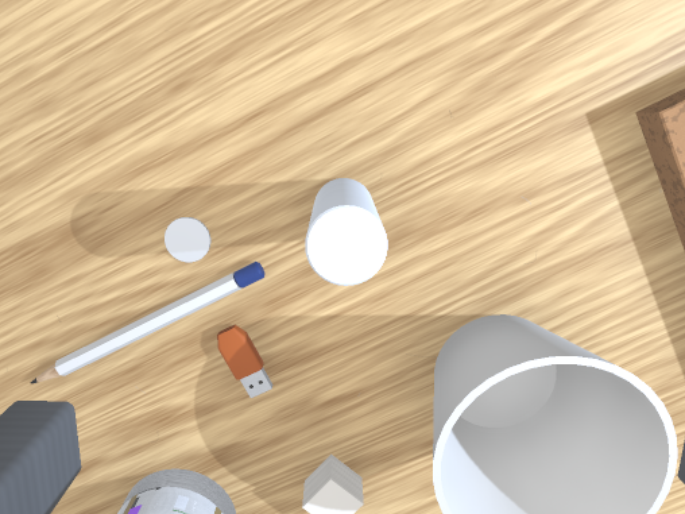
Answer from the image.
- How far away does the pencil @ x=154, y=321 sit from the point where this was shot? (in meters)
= 0.270
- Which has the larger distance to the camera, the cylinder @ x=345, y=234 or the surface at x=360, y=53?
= surface at x=360, y=53
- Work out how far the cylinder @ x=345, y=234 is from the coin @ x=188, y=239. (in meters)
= 0.107
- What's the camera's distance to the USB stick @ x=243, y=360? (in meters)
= 0.275
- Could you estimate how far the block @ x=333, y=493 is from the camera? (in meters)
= 0.279
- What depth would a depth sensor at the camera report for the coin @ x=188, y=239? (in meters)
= 0.267
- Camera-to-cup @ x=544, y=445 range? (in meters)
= 0.271
